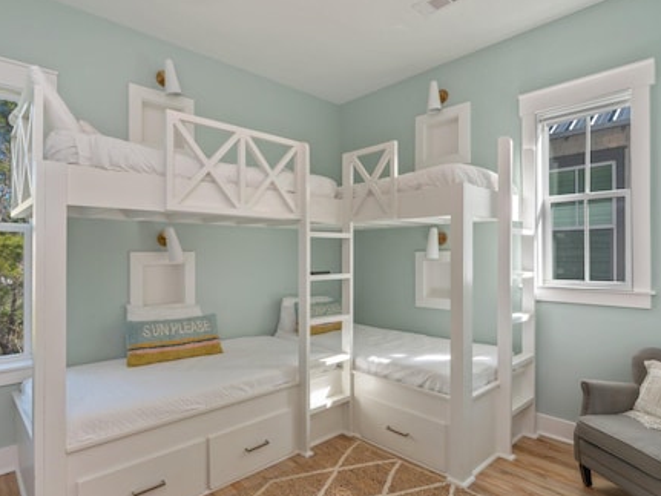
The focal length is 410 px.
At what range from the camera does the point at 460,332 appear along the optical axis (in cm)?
263

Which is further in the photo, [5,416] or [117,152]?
[5,416]

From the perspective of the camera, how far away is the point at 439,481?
103 inches

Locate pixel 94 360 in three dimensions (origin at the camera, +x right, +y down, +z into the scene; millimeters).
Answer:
(-1760, 828, 2888)

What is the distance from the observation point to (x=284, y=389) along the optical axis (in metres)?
2.81

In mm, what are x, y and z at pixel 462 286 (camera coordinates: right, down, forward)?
(823, 243, 2646)

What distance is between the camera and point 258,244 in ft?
13.0

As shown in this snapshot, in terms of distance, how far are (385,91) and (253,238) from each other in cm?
212

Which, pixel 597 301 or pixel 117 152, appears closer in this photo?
pixel 117 152

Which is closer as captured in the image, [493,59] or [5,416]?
[5,416]

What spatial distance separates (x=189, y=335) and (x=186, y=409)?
87cm

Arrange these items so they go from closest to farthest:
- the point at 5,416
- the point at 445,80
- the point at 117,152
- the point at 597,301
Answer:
1. the point at 117,152
2. the point at 5,416
3. the point at 597,301
4. the point at 445,80

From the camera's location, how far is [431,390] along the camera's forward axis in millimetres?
2769

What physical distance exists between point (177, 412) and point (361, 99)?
3745 millimetres

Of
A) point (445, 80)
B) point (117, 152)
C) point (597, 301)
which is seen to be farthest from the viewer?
point (445, 80)

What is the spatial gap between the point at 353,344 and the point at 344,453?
82 centimetres

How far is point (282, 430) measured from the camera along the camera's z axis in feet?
9.20

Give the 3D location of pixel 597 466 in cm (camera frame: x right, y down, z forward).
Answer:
(151, 124, 244)

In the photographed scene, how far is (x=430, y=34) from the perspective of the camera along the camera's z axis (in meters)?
3.33

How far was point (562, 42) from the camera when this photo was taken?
3.21 metres

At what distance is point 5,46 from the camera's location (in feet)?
8.23

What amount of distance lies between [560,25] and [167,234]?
3.44 m

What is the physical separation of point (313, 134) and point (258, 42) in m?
1.33
